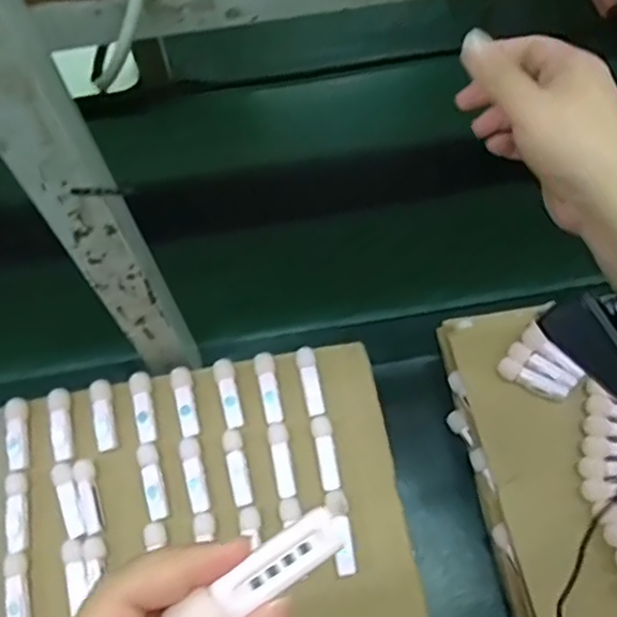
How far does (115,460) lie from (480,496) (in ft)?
1.137

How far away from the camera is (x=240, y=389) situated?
1.922 ft

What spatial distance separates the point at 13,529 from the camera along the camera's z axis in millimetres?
537

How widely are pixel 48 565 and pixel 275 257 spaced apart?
446 mm

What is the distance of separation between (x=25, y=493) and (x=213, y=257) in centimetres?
39.0

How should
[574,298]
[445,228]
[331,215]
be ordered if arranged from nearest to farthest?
[574,298] < [445,228] < [331,215]

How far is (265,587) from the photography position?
0.678 ft

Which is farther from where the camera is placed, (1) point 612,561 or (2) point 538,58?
(1) point 612,561

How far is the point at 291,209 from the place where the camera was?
33.23 inches

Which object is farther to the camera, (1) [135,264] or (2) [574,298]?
(1) [135,264]

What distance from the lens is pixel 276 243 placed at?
0.840m

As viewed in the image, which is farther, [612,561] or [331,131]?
[331,131]

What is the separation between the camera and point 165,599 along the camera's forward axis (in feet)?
0.648

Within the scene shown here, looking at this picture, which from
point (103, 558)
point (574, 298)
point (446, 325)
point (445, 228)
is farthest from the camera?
point (445, 228)

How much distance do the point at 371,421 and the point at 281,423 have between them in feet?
0.268

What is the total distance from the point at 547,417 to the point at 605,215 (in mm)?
314

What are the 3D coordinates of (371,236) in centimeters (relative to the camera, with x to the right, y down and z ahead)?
(7.8, -9.0, 79.4)

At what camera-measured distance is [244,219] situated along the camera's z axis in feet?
2.828

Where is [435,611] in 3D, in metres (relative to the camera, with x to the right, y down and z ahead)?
(0.120, 0.286, 0.606)

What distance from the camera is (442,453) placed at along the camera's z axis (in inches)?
25.59

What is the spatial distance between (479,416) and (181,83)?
60.3 cm

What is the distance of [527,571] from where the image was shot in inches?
21.44

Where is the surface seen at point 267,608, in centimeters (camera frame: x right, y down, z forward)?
(-1.3, 9.5, 20.2)
